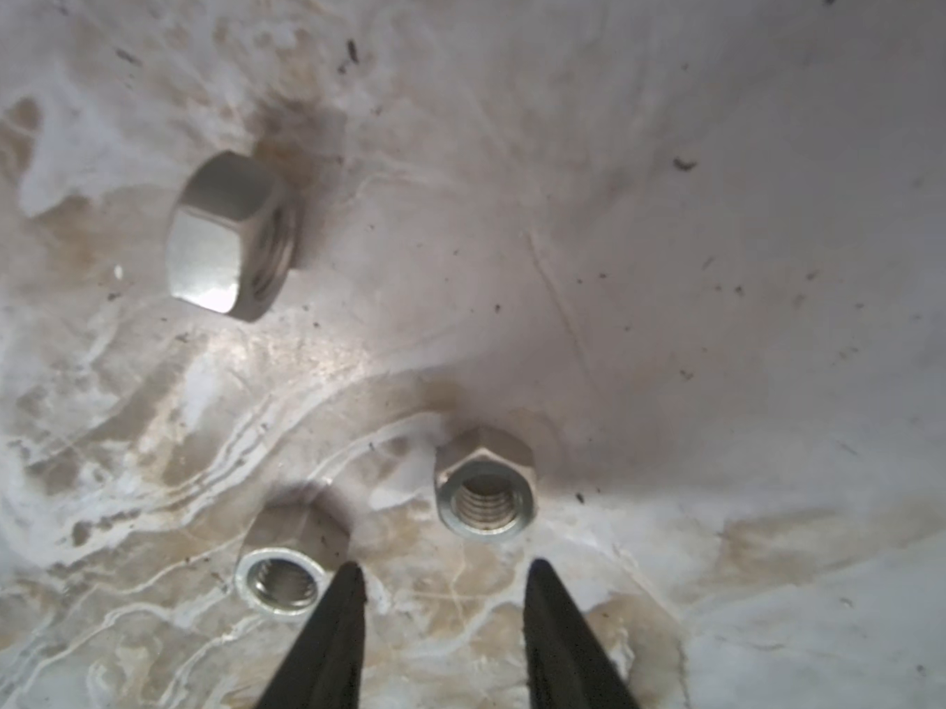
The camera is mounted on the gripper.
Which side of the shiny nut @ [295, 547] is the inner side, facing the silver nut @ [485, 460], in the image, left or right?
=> right
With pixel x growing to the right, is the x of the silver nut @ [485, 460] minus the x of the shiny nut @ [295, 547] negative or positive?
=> positive
